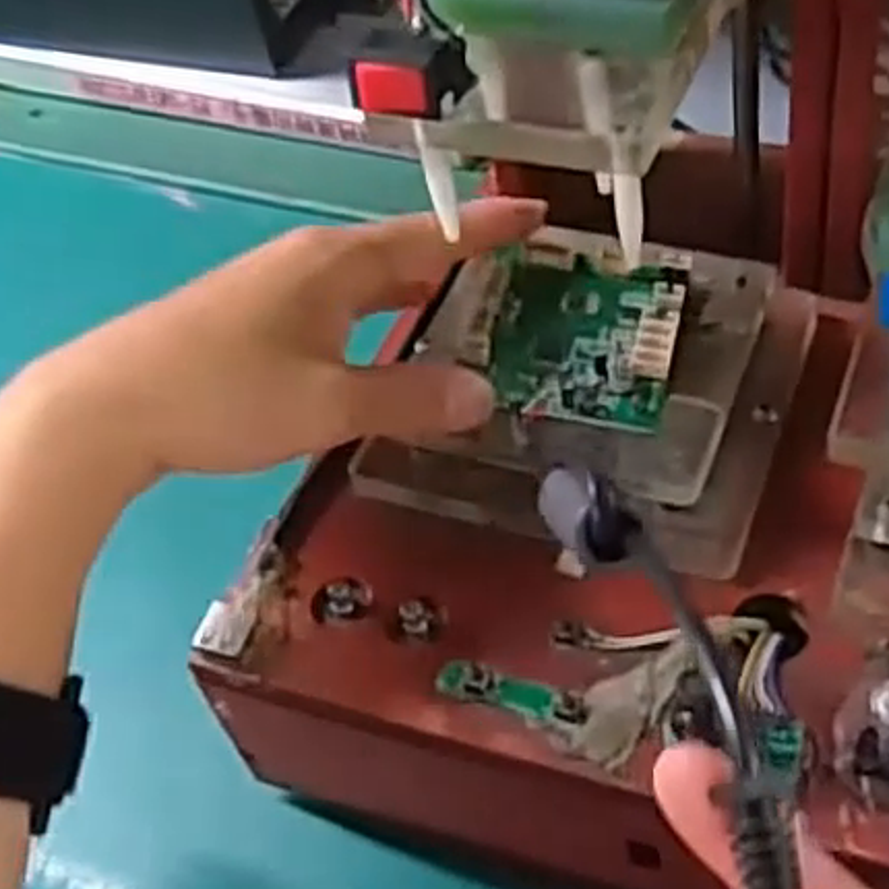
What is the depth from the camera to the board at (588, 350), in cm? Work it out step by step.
Edge pixels: (470, 321), (676, 353)
Actual size parallel to the image plane ≈ 5.8 cm
Size in the image = sqrt((676 - 470)^2 + (353 - 321)^2) = 208 px
Focal length ≈ 1270 px
Depth = focal length * actual size / size in the image = 1270 * 5.8 / 208 = 35.4 cm
